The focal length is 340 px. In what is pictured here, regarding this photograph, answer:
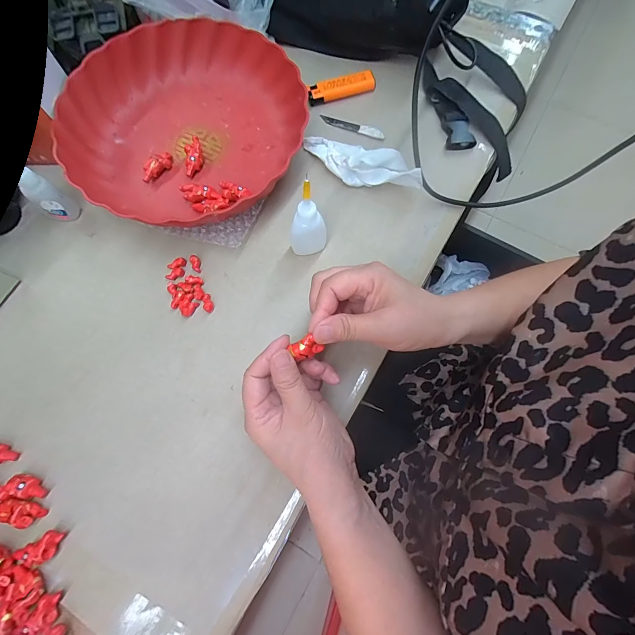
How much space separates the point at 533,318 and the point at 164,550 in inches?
12.92

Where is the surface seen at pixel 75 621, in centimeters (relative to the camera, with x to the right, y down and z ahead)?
(-18.2, 22.8, 25.6)

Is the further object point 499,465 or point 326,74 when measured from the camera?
point 326,74

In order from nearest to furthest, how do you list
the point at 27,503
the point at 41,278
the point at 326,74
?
the point at 27,503
the point at 41,278
the point at 326,74

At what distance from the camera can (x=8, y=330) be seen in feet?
1.083

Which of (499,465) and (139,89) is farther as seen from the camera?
(139,89)

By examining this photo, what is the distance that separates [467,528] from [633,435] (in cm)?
10.8

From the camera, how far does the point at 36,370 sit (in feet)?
1.037

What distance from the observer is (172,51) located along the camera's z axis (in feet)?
1.275

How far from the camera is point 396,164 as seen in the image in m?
0.346

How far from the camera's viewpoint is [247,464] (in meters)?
0.286

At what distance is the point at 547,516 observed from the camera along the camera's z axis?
17.7 cm

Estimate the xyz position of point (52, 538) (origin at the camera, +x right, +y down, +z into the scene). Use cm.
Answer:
(-20.7, 17.2, 26.6)

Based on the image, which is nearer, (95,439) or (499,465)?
(499,465)

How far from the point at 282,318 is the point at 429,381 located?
21.7 cm

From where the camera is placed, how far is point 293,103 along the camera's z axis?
0.361 metres

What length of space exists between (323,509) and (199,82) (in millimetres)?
468

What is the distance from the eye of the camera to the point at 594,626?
5.13 inches

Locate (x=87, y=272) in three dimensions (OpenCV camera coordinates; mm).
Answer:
(-238, -46, 351)

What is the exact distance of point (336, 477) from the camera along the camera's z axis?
24.3cm

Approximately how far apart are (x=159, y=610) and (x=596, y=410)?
1.071 ft

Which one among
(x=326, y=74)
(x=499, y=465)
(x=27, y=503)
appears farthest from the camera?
(x=326, y=74)
